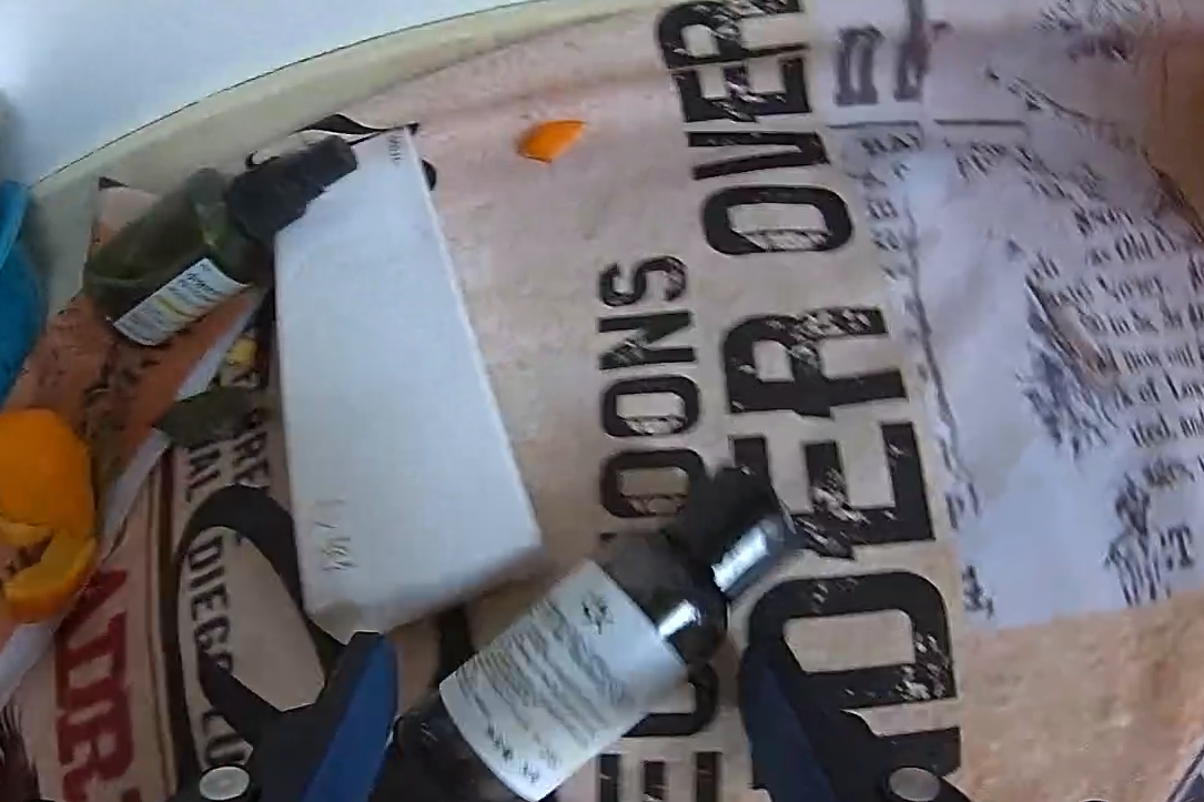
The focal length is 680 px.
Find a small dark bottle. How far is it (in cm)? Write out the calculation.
Location: (572, 676)
Endpoints: (553, 588), (650, 702)
Size in pixels = √((650 − 553)² + (702 − 588)²) = 150 px
Actual size ≈ 2.4 cm
Distance = focal length × actual size / size in pixels = 680 × 2.4 / 150 = 10.9 cm
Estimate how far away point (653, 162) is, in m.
0.163
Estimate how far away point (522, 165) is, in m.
0.171
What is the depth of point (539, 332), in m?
0.147
